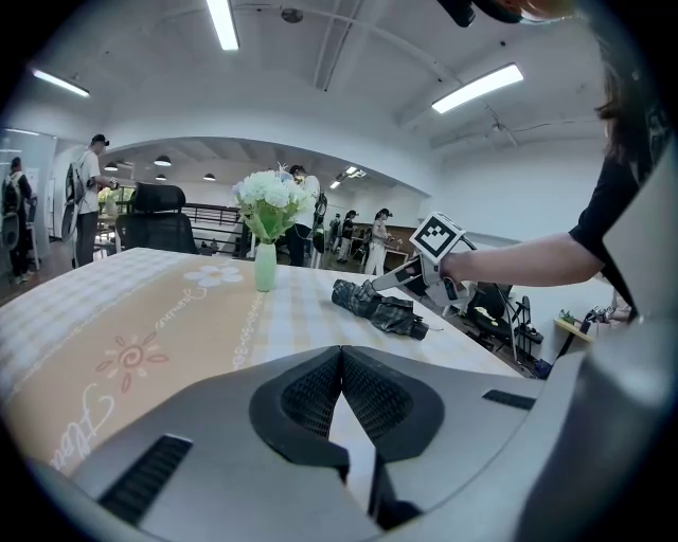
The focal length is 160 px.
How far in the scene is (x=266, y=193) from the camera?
258 millimetres

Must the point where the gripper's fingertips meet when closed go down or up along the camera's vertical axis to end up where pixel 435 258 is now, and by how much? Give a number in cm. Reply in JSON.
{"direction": "up", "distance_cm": 7.1}

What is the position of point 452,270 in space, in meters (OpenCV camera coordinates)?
(0.199, 0.001, 0.247)

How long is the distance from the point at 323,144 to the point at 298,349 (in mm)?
3140

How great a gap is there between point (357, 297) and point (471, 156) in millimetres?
4071

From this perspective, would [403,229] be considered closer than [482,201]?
No

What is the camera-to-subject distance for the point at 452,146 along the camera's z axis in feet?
8.242

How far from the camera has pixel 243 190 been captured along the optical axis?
0.312m

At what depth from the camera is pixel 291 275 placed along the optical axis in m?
0.581

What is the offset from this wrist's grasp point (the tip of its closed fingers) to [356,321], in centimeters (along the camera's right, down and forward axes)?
(3.3, 6.9, 26.0)

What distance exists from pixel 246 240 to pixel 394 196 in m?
4.295

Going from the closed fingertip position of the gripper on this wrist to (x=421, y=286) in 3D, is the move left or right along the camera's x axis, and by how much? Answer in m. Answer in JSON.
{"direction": "right", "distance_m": 0.146}

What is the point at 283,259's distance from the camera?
377.0 centimetres

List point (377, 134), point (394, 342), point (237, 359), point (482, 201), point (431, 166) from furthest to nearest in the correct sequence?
point (431, 166)
point (377, 134)
point (482, 201)
point (394, 342)
point (237, 359)

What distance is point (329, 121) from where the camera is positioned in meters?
2.253

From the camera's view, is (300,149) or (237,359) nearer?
(237,359)

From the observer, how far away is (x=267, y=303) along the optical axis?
1.176 ft

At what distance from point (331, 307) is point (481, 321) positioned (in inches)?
77.47

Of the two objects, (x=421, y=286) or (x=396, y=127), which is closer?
(x=421, y=286)

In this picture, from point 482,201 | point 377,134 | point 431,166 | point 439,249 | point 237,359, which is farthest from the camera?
point 431,166

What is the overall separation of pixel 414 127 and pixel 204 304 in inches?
166.99

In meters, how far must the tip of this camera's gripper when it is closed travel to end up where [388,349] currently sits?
0.224

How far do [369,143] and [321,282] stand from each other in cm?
319.2

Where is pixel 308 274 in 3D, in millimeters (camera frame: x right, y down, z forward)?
(-122, 19, 632)

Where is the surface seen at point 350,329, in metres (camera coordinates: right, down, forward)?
(0.023, 0.130, 0.333)

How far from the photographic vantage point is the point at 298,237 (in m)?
2.102

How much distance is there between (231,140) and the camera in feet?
6.604
